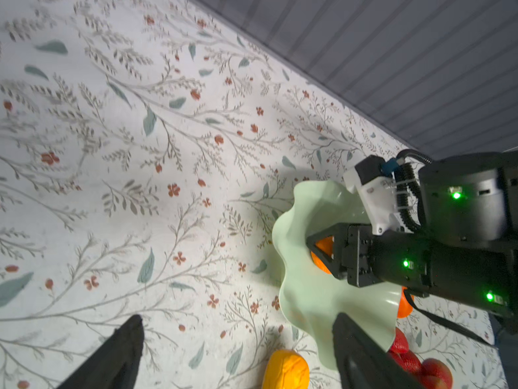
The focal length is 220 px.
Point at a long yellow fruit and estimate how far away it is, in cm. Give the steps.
Position in the image: (287, 376)
Opposite edges: (265, 373), (309, 373)
Apparent size = 309 - 265 = 44 px
Real size ≈ 4.9 cm
Distance from the camera = focal length · real size / apparent size = 220 · 4.9 / 44 = 24.5 cm
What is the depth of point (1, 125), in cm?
22.0
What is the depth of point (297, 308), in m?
0.29
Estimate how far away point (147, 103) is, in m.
0.30
